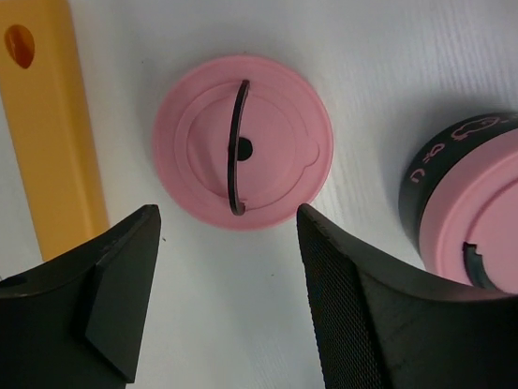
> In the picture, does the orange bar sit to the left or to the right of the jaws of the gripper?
left
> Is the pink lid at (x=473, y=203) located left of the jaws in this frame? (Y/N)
N
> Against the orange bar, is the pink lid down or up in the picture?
down
